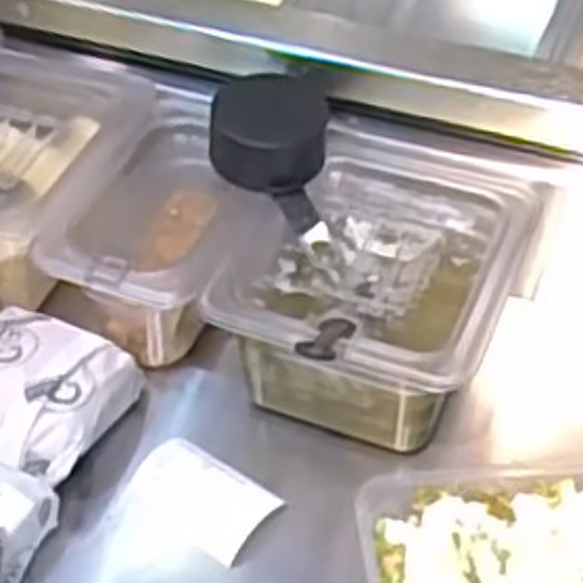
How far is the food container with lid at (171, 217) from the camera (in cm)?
74.5
